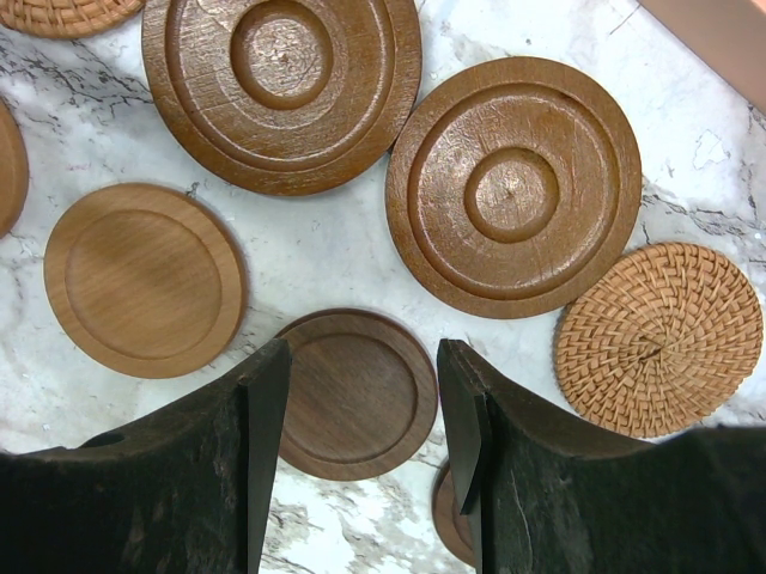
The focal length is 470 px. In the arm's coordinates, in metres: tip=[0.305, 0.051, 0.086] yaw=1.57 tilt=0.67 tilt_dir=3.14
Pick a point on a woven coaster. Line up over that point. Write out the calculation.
Woven coaster: at (658, 343)
Going straight down, the gripper lands at: (366, 295)
Error right in the image ≈ 0.139 m
Error up in the image ≈ -0.022 m
Image right, in the arm's axes = (cos(yaw), sin(yaw)) = (cos(1.57), sin(1.57)) = (0.001, 1.000)
Image up, in the arm's axes = (-sin(yaw), cos(yaw)) = (-1.000, 0.001)
Move = error right × image right + error up × image up = 0.139 × (0.001, 1.000) + (-0.022) × (-1.000, 0.001) = (0.022, 0.139) m
Goal = tip + move = (0.305, 0.051) + (0.022, 0.139) = (0.327, 0.190) m
Distance to move = √(0.022² + 0.139²) = 0.141 m
Lined up to begin with (within 0.02 m)? 0.141 ≥ 0.02, so no
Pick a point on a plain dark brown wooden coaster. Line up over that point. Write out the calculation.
Plain dark brown wooden coaster: at (360, 415)
Going straight down, the gripper lands at: (366, 295)
Error right in the image ≈ -0.003 m
Error up in the image ≈ -0.059 m
Image right, in the arm's axes = (cos(yaw), sin(yaw)) = (cos(1.57), sin(1.57)) = (0.001, 1.000)
Image up, in the arm's axes = (-sin(yaw), cos(yaw)) = (-1.000, 0.001)
Move = error right × image right + error up × image up = -0.003 × (0.001, 1.000) + (-0.059) × (-1.000, 0.001) = (0.059, -0.003) m
Goal = tip + move = (0.305, 0.051) + (0.059, -0.003) = (0.364, 0.048) m
Distance to move = √(0.059² + (-0.003)²) = 0.059 m
Lined up to begin with (within 0.02 m)? 0.059 ≥ 0.02, so no
